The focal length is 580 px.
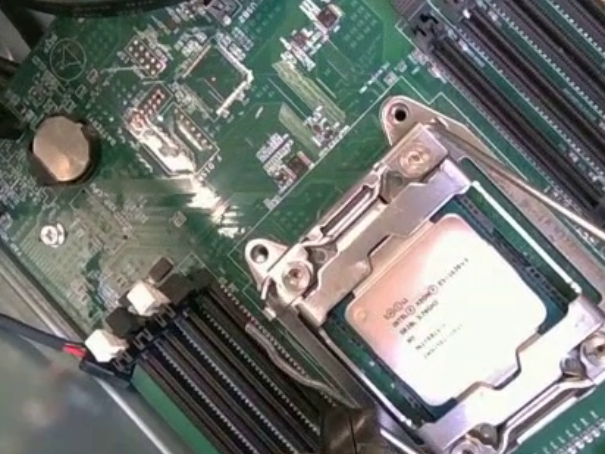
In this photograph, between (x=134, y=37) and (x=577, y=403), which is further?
(x=134, y=37)

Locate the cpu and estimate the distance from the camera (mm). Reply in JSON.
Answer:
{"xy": [464, 315], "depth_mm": 153}

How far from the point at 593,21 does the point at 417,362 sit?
0.098 m

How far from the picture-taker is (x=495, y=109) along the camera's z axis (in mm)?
153

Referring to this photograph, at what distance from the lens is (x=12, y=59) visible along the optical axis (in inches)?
8.03

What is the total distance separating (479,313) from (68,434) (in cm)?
11.7

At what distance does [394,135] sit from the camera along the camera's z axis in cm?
16.0

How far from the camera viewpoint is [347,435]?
0.402 feet

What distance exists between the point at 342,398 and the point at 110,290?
0.081m

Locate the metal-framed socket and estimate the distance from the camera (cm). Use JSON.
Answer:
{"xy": [306, 272], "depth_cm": 16.4}

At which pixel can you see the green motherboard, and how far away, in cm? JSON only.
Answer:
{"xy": [201, 85], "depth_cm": 17.3}

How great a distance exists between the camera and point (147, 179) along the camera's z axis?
17.9 cm

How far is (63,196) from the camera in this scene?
186mm

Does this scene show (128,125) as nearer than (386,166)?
No

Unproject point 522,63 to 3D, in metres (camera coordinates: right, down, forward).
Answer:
(0.056, -0.041, 0.150)

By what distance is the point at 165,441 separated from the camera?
0.179 m

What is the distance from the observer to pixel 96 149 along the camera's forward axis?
18.0 cm

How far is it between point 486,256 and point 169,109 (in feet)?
0.331

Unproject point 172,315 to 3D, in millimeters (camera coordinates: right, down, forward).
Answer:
(-38, 26, 166)
